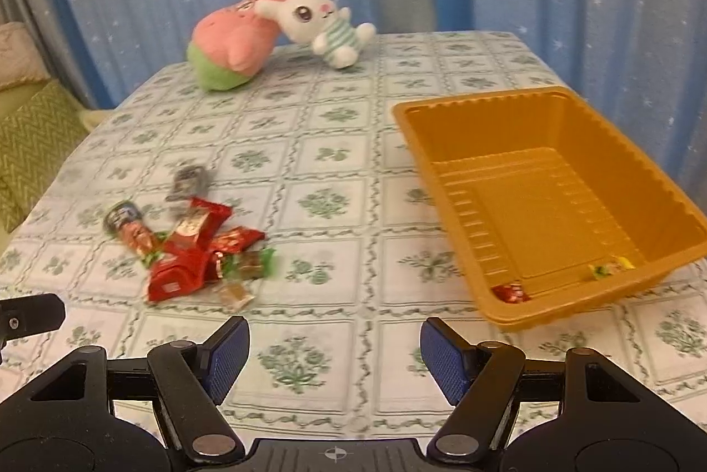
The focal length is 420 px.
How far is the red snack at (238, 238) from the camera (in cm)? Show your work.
True span ≈ 4.6 cm
Edges: (212, 250), (259, 230)
Span in pixels = √((259 - 212)² + (250 - 230)²) = 51 px
Depth = focal length · true span / span in pixels = 420 · 4.6 / 51 = 37.9 cm
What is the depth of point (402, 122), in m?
0.38
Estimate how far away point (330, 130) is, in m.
0.50
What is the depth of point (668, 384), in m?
0.20
